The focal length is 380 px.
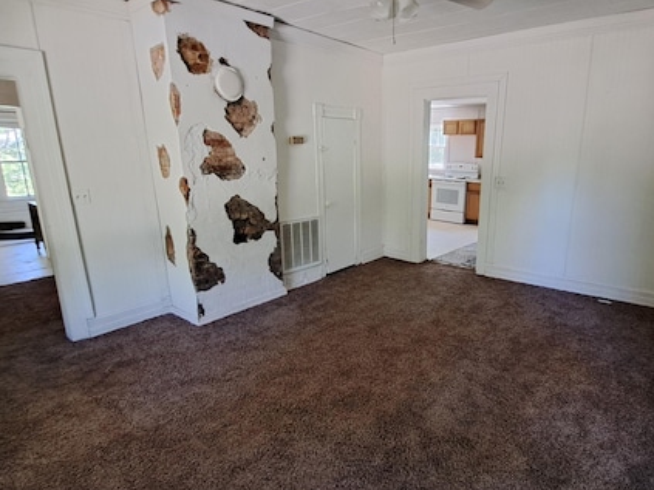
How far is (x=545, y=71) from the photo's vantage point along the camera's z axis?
326cm

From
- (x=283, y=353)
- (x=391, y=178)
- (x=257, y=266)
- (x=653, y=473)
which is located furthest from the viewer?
(x=391, y=178)

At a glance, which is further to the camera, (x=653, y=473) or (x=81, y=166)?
(x=81, y=166)

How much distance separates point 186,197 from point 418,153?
256 cm

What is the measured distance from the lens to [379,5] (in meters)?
2.11

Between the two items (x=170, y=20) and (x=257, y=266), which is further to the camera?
(x=257, y=266)

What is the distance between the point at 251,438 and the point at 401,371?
3.18 feet

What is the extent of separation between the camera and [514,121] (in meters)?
3.55

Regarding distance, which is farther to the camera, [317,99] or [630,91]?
[317,99]

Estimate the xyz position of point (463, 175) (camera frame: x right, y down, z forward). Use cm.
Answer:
(253, -127, 668)

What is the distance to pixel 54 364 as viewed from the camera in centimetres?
292

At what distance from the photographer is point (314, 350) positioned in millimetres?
2816

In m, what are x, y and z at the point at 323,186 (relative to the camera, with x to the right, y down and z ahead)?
(0.01, -0.64, 4.18)

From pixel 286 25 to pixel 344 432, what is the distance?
3329mm

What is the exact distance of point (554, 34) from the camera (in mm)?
3108

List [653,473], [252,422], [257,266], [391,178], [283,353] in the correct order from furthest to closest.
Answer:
[391,178]
[257,266]
[283,353]
[252,422]
[653,473]

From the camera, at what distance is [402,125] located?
4.45m

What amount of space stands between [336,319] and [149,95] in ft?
7.57

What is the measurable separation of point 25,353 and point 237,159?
2.03m

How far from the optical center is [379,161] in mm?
4693

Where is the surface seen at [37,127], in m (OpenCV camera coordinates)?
(-1.93, -0.81, 2.94)

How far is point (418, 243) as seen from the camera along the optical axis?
461 cm

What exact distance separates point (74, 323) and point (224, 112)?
196 cm
